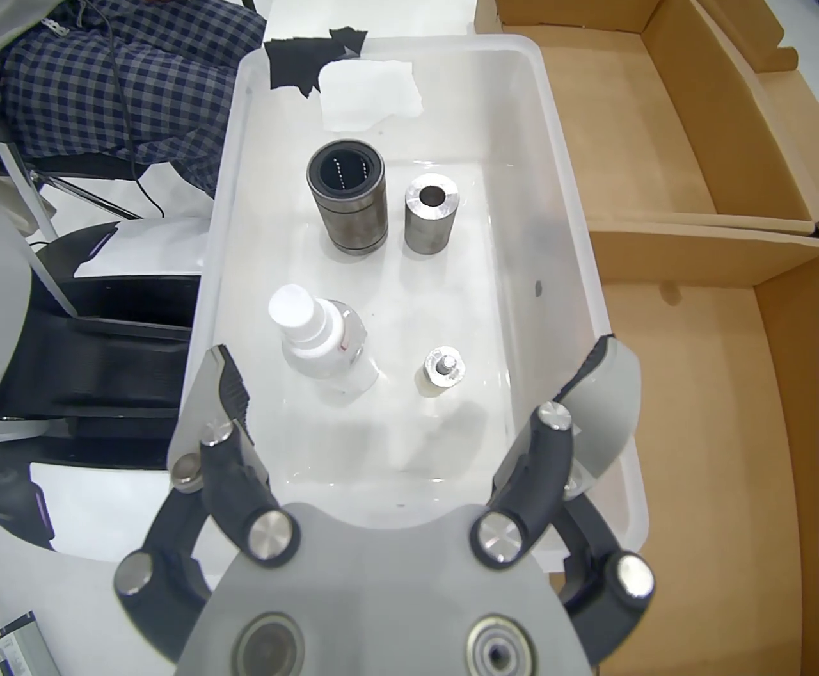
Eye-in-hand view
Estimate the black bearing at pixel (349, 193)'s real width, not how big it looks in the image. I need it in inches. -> approx. 1.9 in
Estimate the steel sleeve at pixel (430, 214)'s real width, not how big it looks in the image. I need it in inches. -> approx. 1.4 in
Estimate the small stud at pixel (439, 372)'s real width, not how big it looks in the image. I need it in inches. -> approx. 1.0 in
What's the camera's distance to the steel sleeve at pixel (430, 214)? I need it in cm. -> approx. 20.9 cm
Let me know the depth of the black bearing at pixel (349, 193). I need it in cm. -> approx. 19.3 cm
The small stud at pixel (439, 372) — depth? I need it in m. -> approx. 0.187 m
